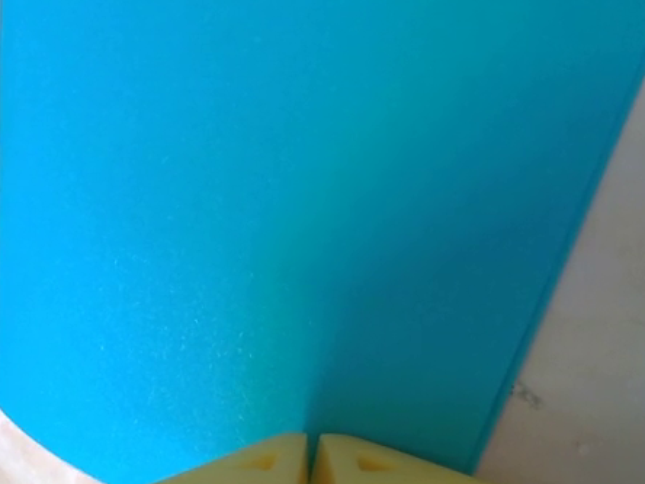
- Which lies at a shorter distance from the camera: the point at (x=632, y=442) or the point at (x=154, y=195)? Answer in JSON.
- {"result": "point at (x=632, y=442)"}
- Depth comparison between the point at (x=96, y=366) and the point at (x=480, y=256): which is farther? Answer in JSON.
- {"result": "point at (x=96, y=366)"}
- Estimate depth: the point at (x=567, y=103). (Unit: cm) No need to be exact. Answer in JSON.
- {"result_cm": 6}
- How much is the distance from the point at (x=154, y=195) to the point at (x=567, y=103)? (Unit: cm) No need to be exact. Answer in JSON.
- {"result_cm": 6}
- How far from the camera would you say the point at (x=416, y=202) is? (Unit: cm) No need to be exact. Answer in JSON.
- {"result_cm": 7}
- what is distance of the point at (x=546, y=327) to the camera
(Unit: cm) No need to be exact. Answer in JSON.
- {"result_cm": 7}
